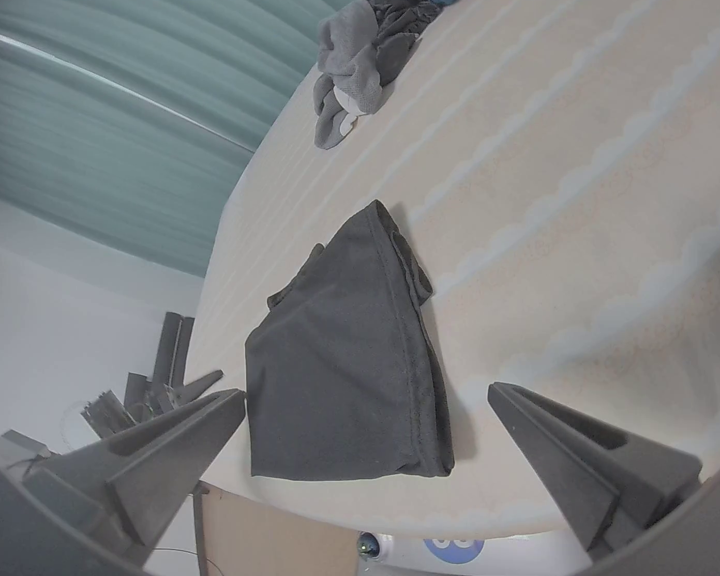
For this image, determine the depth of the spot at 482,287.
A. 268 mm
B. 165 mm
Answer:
B
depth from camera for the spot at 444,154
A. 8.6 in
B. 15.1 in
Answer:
A
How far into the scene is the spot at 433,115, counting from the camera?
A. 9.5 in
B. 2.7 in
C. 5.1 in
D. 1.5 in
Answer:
A
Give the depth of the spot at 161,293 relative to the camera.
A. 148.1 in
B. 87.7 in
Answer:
B
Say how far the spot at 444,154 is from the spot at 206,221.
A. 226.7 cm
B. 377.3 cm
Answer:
A
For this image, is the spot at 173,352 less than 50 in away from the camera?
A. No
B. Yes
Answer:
A
